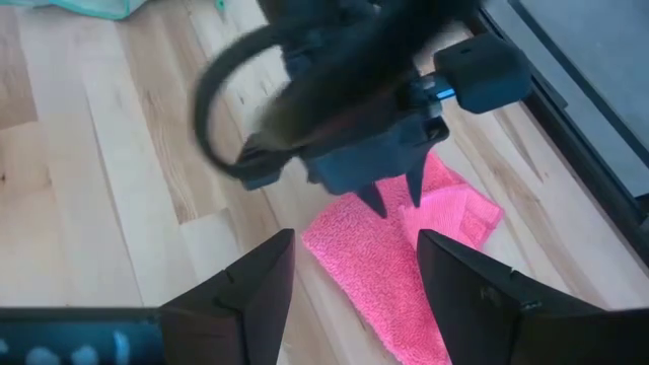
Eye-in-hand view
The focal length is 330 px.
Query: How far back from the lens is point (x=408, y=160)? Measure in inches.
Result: Approximately 6.3 in.
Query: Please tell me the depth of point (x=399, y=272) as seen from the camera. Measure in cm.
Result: 28.9 cm from the camera.
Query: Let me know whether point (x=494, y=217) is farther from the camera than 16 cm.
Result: Yes.
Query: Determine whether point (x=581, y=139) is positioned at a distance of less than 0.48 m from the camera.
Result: Yes.
